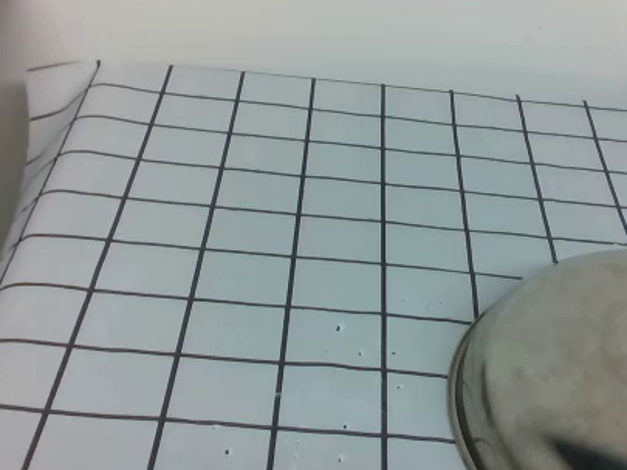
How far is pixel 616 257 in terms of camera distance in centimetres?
46.9

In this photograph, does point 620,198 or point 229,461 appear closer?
point 229,461

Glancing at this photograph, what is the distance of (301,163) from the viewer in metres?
0.555

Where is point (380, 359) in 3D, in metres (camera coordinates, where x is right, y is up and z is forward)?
(0.030, -0.057, 0.424)

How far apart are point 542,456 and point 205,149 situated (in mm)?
291

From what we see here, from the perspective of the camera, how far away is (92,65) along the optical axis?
0.647m

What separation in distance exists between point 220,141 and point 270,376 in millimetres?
200

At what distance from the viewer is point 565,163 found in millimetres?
579

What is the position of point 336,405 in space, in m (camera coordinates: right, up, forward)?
(0.010, -0.074, 0.399)

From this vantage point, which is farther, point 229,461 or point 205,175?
point 205,175

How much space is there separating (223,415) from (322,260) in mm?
118

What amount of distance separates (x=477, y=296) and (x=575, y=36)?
0.812ft

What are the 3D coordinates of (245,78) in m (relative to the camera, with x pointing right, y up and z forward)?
(-0.044, 0.103, 0.632)

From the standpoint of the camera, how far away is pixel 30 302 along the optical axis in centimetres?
43.9

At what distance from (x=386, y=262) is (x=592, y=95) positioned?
0.840 ft

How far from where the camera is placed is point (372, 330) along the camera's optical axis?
1.446 feet

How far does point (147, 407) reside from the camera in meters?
0.391

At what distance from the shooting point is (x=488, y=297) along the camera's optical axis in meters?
0.468

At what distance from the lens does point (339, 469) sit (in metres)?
0.371

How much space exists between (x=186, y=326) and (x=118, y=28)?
279 millimetres
